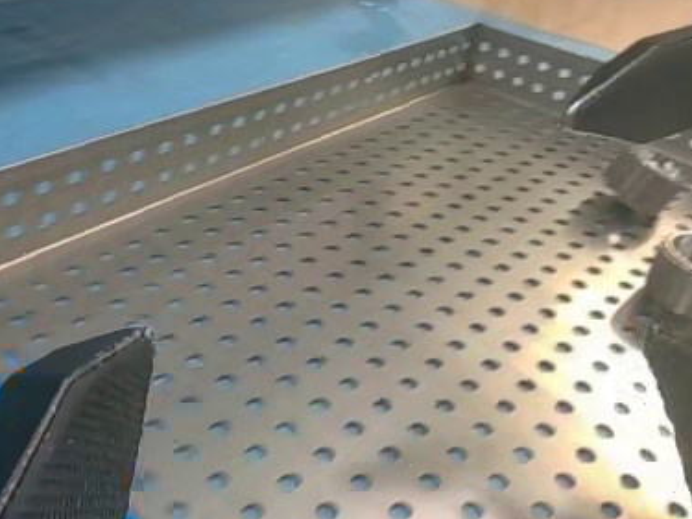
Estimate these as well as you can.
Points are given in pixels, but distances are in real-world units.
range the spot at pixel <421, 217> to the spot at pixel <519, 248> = 52 millimetres
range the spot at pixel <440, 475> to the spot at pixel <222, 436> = 74 millimetres
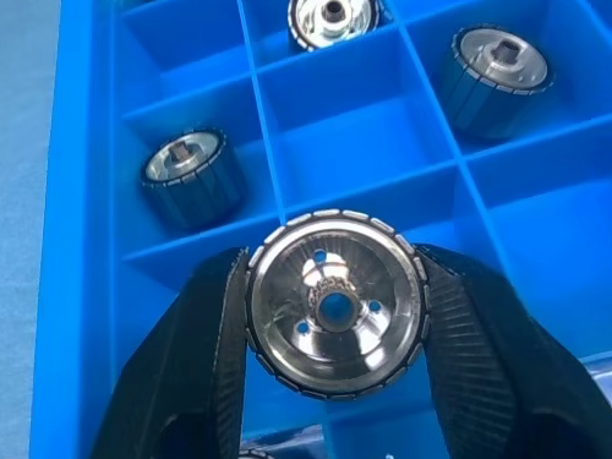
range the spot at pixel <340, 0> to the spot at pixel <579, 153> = 94 millimetres
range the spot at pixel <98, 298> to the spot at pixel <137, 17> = 117 millimetres
